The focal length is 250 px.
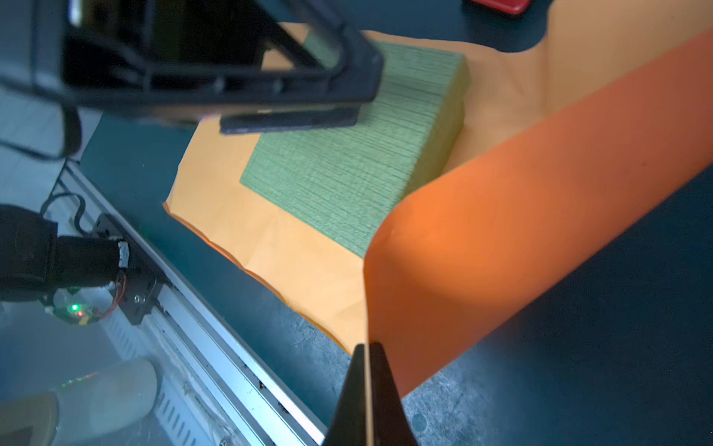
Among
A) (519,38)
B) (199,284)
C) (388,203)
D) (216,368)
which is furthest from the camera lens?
(199,284)

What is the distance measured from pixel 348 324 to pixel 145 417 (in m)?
0.293

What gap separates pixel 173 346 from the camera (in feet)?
0.983

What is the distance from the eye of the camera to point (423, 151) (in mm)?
156

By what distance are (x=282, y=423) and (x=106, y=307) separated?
0.331 m

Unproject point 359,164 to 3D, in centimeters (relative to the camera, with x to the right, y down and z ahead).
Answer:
(-0.5, -3.1, 16.4)

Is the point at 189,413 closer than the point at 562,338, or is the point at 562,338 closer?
the point at 562,338

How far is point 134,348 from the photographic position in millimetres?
327

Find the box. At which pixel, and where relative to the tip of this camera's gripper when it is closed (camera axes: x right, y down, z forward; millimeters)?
(347,162), offset (-12, -84, 72)

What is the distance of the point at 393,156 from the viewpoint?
15.7 centimetres

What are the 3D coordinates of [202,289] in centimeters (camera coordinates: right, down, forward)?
(-19.9, 8.4, 30.1)

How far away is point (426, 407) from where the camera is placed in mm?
189

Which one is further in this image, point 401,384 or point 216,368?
point 216,368

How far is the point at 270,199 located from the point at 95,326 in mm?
414

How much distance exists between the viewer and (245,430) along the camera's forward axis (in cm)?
24.3

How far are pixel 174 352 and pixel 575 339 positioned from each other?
39.6cm

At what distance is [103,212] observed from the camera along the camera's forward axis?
0.406 metres

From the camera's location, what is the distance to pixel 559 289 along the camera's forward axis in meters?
0.173
